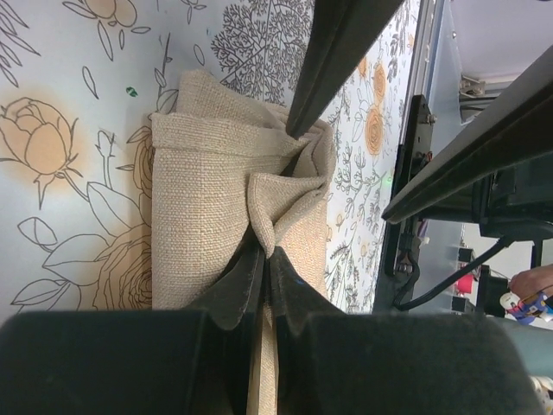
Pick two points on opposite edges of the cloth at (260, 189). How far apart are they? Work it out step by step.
Real size: about 6.5 cm
Edge pixels: (152, 189), (327, 189)
Size in the image = 327 - 152 = 175 px
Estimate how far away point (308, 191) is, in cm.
13.1
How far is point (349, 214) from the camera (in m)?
0.246
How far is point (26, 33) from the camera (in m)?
0.083
